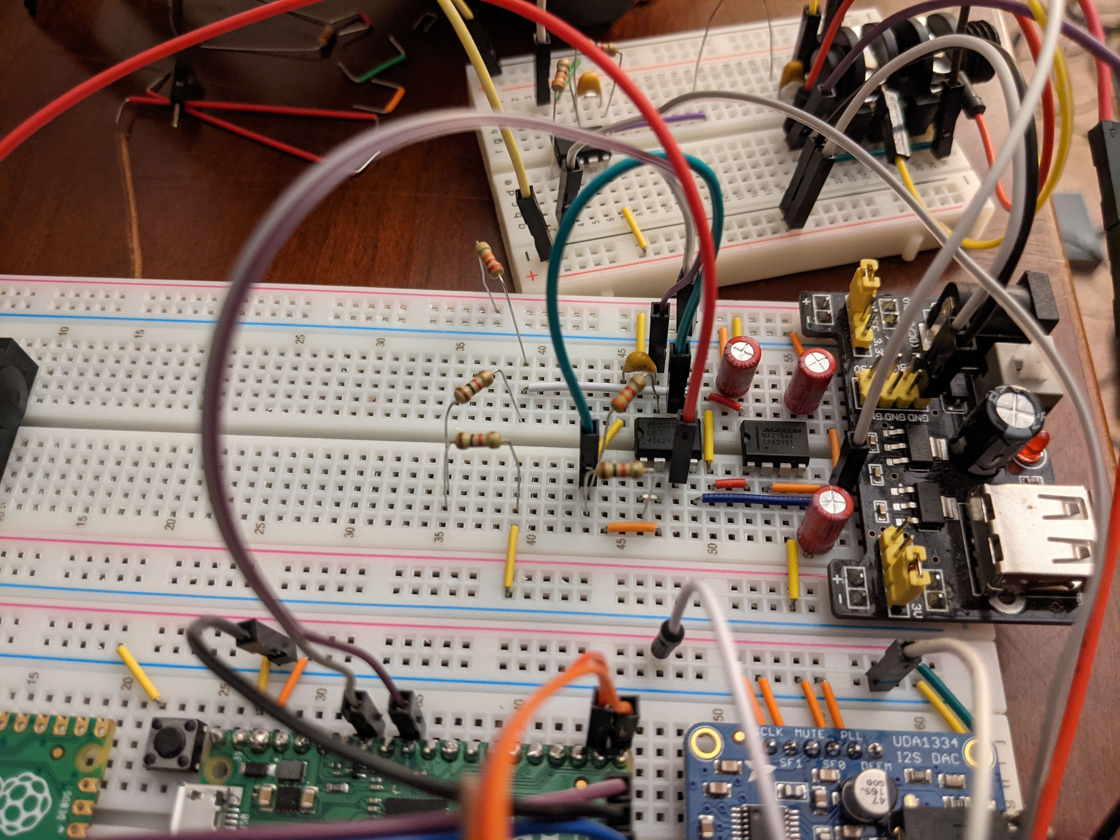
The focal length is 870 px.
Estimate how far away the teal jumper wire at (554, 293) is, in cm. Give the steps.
Opposite edges: (707, 163), (564, 378)
True size ≈ 3.2 cm
Apparent size = √((707 - 564)² + (378 - 163)²) = 258 px
Depth = focal length × true size / apparent size = 870 × 3.2 / 258 = 10.8 cm
